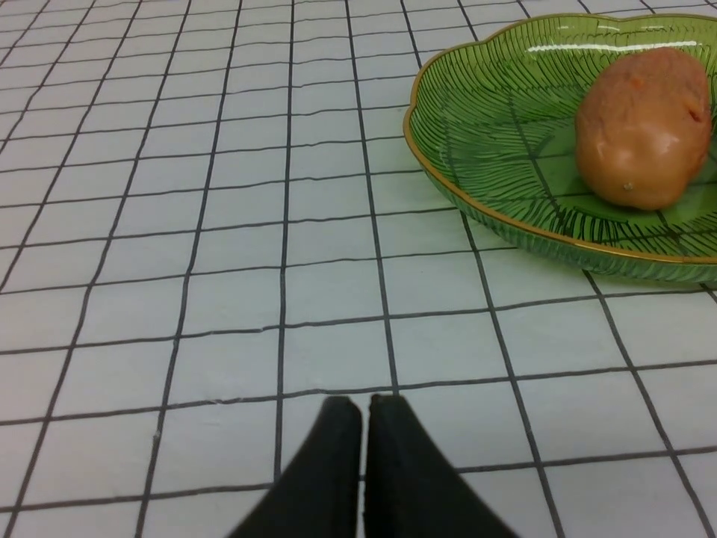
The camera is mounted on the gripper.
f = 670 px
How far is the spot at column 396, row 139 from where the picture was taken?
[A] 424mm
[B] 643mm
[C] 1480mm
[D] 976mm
A
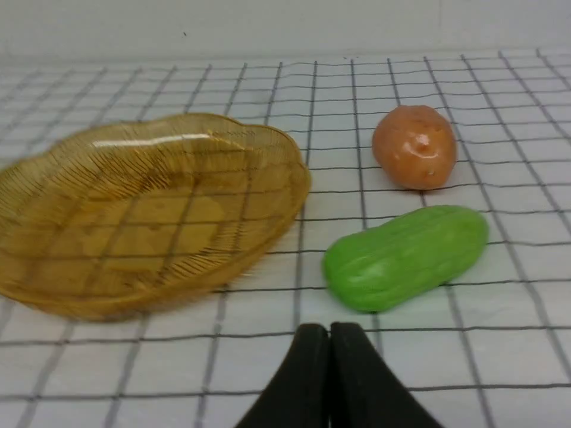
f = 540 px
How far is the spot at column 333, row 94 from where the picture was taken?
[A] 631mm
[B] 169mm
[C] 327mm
A
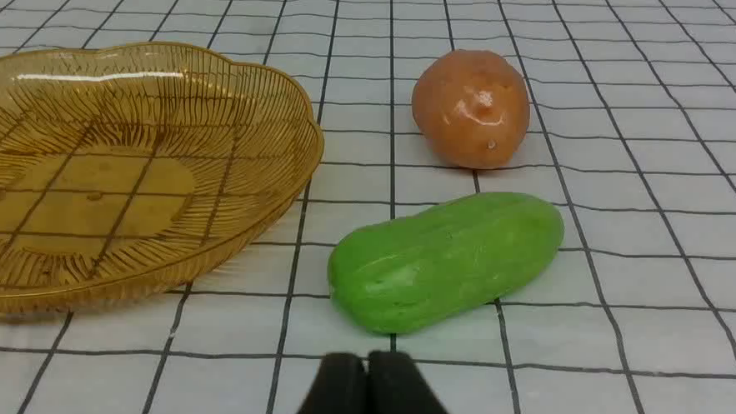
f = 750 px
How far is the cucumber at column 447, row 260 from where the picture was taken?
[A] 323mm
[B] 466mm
A
